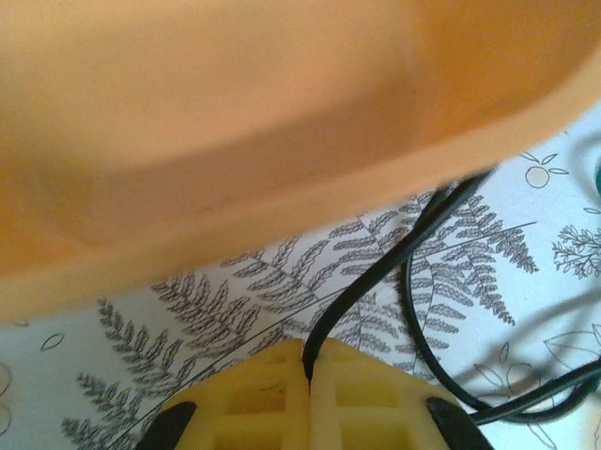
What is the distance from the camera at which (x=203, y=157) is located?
114 millimetres

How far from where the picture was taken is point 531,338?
113 millimetres

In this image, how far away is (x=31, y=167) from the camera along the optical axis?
10.9cm

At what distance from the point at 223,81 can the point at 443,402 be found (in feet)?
0.359

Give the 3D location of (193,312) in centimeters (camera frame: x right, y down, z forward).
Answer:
(-3.2, 2.6, 10.8)

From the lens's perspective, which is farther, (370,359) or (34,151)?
(34,151)

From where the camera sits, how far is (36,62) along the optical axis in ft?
0.381

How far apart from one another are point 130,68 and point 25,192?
5.0 cm

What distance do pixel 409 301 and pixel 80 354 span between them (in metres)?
0.098

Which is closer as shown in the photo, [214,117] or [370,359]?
[370,359]

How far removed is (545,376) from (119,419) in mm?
126

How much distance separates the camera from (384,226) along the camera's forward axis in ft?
0.385

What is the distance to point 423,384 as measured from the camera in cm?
6.8

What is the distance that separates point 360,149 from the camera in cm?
11.6

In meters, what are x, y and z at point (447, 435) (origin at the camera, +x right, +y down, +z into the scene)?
(0.021, 0.031, 0.054)

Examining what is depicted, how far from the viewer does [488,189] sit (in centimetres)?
12.2

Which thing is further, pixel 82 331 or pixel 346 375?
pixel 82 331

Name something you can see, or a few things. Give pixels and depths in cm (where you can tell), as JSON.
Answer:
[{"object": "orange plastic tray", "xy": [236, 123], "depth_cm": 11.7}, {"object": "dark wire", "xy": [376, 278]}]
